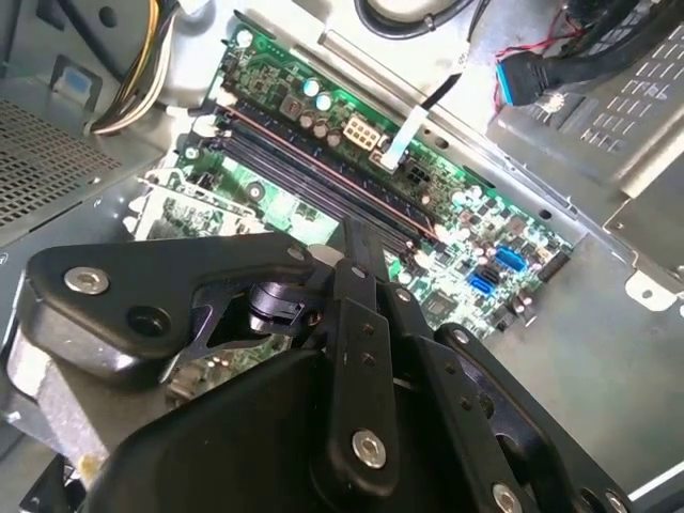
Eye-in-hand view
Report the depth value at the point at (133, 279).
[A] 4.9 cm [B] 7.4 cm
B
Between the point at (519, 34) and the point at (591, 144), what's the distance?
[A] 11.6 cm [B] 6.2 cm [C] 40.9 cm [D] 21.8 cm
A
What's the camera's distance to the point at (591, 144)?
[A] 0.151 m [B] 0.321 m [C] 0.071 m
A
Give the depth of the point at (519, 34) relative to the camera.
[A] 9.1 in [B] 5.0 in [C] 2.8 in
A
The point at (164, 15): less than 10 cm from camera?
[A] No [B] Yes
A
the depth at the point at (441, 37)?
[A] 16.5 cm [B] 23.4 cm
B
